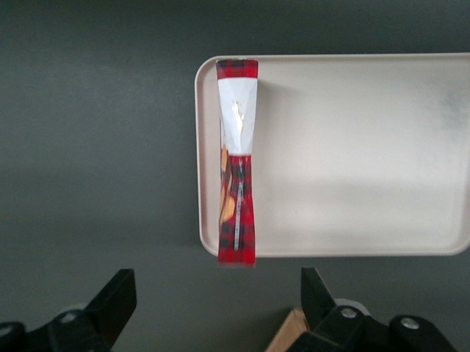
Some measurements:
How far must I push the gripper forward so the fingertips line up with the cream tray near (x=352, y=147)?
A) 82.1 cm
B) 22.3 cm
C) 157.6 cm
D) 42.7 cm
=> B
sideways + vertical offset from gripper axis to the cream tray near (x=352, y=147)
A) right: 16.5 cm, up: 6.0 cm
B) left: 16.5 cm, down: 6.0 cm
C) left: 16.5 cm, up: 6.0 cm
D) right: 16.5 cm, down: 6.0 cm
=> A
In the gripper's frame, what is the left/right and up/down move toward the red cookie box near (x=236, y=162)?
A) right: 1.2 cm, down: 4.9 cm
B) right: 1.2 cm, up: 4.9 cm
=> B
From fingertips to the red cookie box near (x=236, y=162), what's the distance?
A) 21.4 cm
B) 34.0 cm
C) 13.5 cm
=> C
